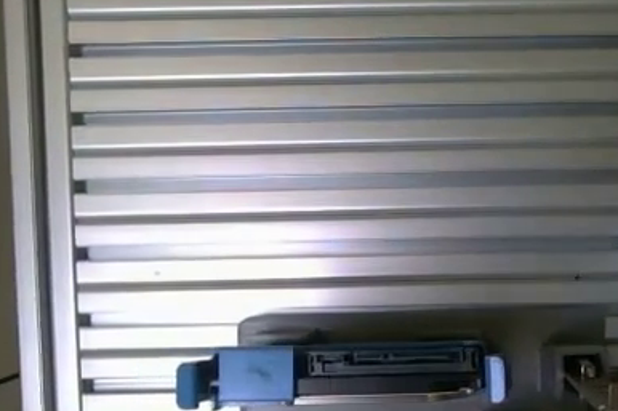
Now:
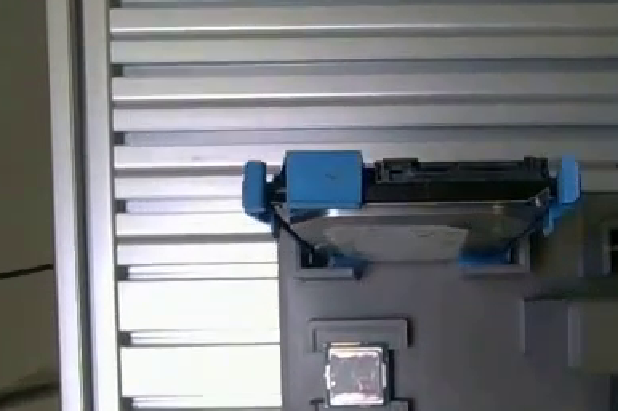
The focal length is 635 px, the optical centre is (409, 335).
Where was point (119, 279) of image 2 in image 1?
[84, 392]
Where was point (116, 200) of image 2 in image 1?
[79, 316]
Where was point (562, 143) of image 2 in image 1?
[524, 253]
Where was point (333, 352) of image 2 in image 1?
out of view
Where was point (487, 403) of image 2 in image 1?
out of view
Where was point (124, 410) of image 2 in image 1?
out of view
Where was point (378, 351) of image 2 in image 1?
out of view
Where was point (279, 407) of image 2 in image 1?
out of view
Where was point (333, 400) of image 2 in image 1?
out of view
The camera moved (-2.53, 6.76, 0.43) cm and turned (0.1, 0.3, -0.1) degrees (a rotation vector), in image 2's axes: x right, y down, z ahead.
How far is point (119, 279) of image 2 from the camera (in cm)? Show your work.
In image 1: (84, 392)
Lens distortion: small
Without the rotation = (84, 392) rotated by (-0.1, -0.3, 0.1) degrees = (80, 393)
Shift in y = 393 - 279 = 114 px
Pixels from centre = 393 - 335 = 58 px
Depth = (focal length * move down - pixels from centre * move ahead) / shift = (635 * 6.76 - 58 * 0.43) / 114 = (4292.6 - 24.94) / 114 = 4267.66 / 114 = 37.4 cm
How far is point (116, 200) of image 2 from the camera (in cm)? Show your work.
In image 1: (79, 316)
Lens distortion: small
Without the rotation = (79, 316) rotated by (-0.1, -0.3, 0.1) degrees = (75, 316)
Shift in y = 316 - 200 = 116 px
Pixels from centre = 316 - 335 = -19 px
Depth = (focal length * move down - pixels from centre * move ahead) / shift = (635 * 6.76 - (-19) * 0.43) / 116 = (4292.6 - (-8.17)) / 116 = 4300.77 / 116 = 37.1 cm
